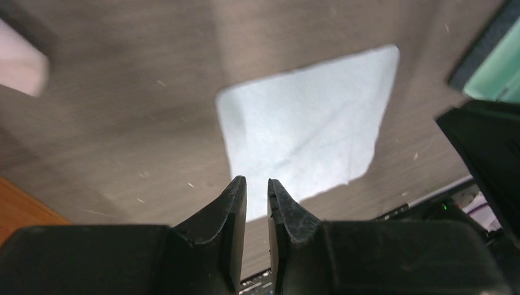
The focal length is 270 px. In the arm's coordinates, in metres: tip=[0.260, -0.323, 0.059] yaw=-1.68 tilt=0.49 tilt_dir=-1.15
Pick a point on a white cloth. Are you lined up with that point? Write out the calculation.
White cloth: at (300, 116)
Where the gripper would land: (229, 141)
Offset right in the picture ≈ 0.054 m
Offset up in the picture ≈ 0.008 m
Picture right, in the arm's axes = (cos(yaw), sin(yaw)) = (cos(-1.68), sin(-1.68)) = (-0.109, -0.994)
Picture up, in the arm's axes = (-sin(yaw), cos(yaw)) = (0.994, -0.109)
Move = offset right * picture right + offset up * picture up = 0.054 * (-0.109, -0.994) + 0.008 * (0.994, -0.109) = (0.002, -0.055) m
New position = tip + move = (0.260, -0.323) + (0.002, -0.055) = (0.262, -0.378) m
Length of the move = sqrt(0.002^2 + (-0.055)^2) = 0.055 m
Lined up (within 0.02 m)? 0.055 >= 0.02, so no
